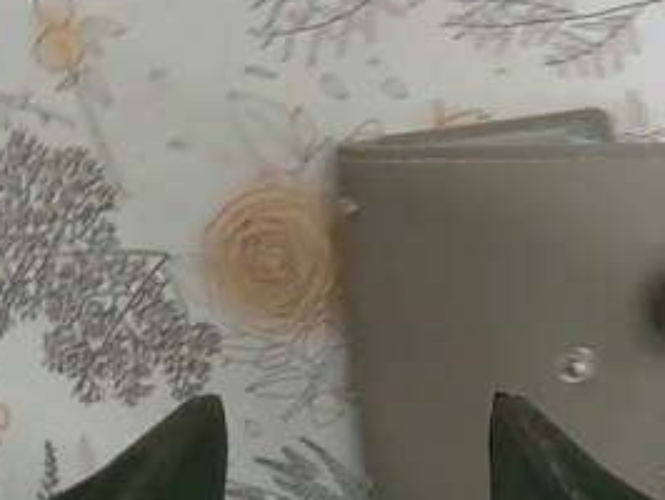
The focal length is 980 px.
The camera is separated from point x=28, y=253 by 27 centimetres.
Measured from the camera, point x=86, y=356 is 27 centimetres away.
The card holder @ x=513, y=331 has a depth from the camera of 23 centimetres.
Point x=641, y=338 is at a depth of 23 centimetres.
